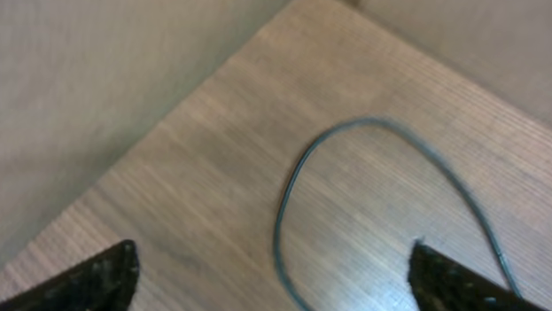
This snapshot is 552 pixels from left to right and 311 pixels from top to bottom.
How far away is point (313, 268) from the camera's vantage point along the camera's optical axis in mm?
197

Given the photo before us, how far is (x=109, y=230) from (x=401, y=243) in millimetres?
209

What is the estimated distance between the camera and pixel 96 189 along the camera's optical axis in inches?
8.48

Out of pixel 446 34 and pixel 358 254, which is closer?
pixel 358 254

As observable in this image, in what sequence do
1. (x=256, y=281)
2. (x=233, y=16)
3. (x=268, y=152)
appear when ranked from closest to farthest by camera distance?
(x=256, y=281), (x=268, y=152), (x=233, y=16)

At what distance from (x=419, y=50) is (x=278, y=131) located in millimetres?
152

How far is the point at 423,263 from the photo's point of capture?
87 millimetres

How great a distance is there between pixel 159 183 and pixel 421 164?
202mm

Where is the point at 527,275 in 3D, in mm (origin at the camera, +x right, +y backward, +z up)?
(174, -196, -83)

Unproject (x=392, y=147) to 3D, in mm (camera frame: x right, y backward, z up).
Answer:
(93, -228, 6)

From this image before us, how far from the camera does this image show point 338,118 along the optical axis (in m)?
0.237

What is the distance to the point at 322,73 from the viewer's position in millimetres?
251

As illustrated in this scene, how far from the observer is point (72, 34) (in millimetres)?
148

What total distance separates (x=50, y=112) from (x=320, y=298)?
0.202 meters

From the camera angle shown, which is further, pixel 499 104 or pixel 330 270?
pixel 499 104

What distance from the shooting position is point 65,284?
64 mm

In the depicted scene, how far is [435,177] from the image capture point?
0.219 m

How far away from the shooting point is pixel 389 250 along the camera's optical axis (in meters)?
0.201

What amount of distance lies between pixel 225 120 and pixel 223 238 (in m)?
0.093

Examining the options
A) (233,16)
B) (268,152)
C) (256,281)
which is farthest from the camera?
(233,16)

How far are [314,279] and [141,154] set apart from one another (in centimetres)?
16.0

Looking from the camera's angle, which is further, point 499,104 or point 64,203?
point 499,104

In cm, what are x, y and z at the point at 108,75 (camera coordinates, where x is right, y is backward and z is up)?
(-10.7, -18.2, 5.1)
